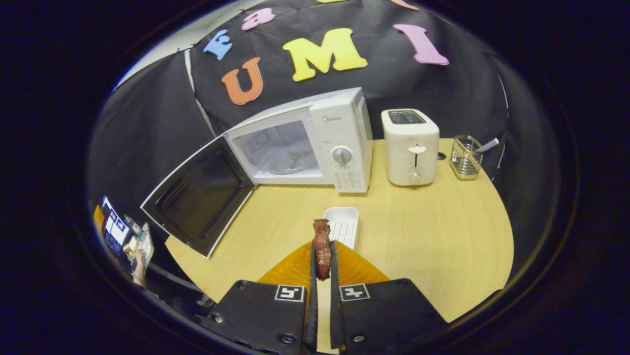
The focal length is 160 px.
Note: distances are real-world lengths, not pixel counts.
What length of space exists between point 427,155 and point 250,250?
0.48 m

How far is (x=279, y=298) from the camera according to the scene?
5.5cm

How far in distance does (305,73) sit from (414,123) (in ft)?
1.88

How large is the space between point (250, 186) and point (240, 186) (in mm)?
40

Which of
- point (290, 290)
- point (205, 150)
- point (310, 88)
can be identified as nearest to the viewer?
point (290, 290)

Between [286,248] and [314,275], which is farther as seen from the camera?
[286,248]

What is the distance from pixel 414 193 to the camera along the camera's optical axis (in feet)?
1.07

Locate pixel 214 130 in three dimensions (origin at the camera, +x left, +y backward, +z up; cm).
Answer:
(66.0, -81.8, 36.9)

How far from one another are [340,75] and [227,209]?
2.427 ft

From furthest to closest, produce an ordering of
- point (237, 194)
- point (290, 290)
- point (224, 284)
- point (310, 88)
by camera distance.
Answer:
point (310, 88) → point (237, 194) → point (224, 284) → point (290, 290)

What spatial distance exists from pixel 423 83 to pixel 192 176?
889 millimetres

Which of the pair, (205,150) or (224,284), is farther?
(205,150)

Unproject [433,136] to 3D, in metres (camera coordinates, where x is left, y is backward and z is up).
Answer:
(-0.233, -0.241, 0.101)

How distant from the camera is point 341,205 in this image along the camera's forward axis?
1.226 feet

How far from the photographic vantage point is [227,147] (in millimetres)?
441

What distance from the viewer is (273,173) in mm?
513

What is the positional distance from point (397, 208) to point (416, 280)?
0.605 feet

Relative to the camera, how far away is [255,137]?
0.54 m

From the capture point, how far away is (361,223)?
1.030 feet

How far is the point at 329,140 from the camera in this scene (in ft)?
0.97

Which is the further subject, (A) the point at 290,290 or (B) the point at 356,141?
(B) the point at 356,141

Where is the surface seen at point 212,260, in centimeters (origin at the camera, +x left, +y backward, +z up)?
(29.8, -32.2, -25.6)

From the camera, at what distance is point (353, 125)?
258mm
